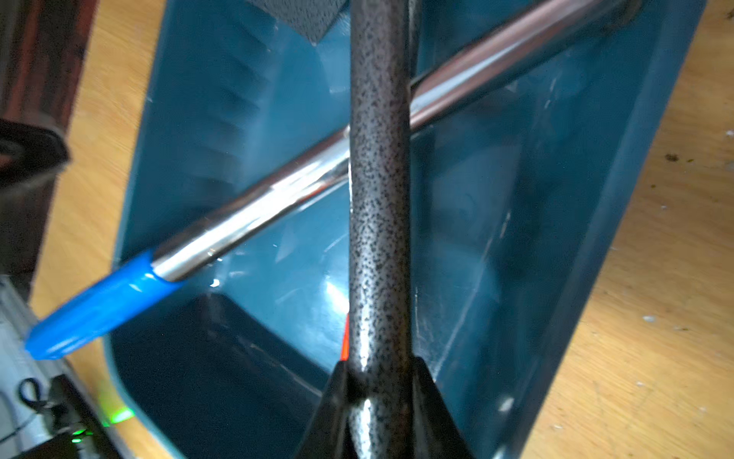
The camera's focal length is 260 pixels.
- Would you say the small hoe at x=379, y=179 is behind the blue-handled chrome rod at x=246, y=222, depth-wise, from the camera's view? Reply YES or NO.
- NO
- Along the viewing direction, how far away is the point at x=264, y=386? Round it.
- 20 cm
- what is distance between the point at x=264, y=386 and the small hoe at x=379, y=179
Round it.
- 20 cm
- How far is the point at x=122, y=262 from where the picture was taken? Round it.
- 17 cm
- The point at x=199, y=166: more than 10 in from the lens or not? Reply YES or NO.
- NO
